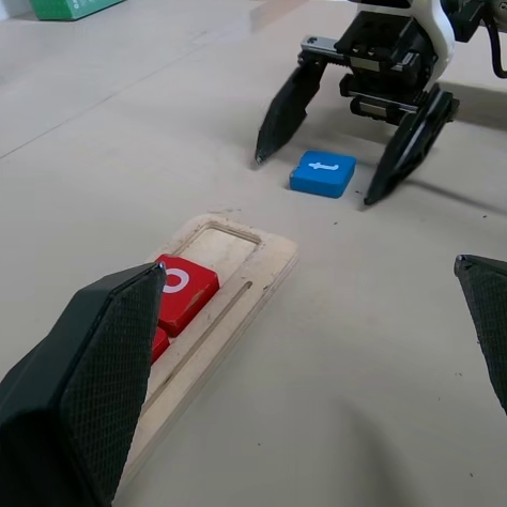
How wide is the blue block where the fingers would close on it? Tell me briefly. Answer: My estimate is 0.031m.
